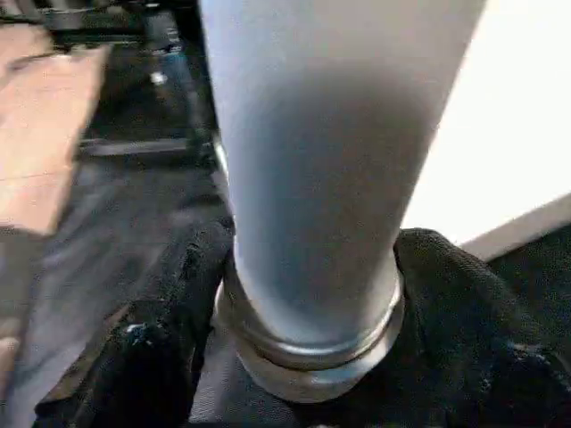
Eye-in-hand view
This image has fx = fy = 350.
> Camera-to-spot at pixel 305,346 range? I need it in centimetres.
8.8 centimeters
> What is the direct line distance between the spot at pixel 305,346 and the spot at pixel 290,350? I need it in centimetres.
0.4 centimeters
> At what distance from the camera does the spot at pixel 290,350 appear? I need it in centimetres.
8.8 centimeters
